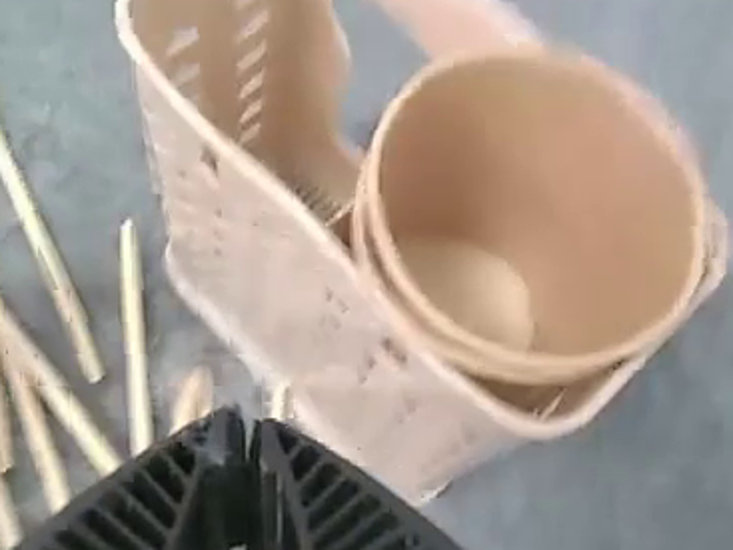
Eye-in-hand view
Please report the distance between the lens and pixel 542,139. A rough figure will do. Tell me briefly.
Estimated at 0.23 m.
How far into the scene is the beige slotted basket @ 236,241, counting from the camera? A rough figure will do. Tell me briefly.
That's 0.25 m.
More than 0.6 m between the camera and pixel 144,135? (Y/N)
N
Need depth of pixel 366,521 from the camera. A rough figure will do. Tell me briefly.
0.11 m.
